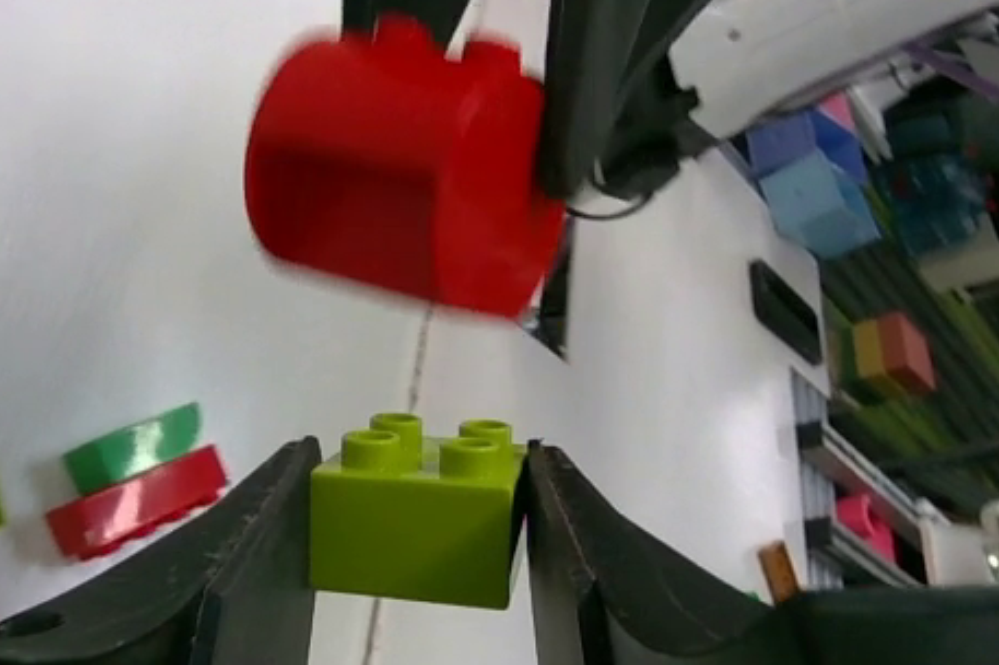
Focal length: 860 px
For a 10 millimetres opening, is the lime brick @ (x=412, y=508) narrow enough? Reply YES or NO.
NO.
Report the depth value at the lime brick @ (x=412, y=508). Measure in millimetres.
Depth: 127 millimetres.
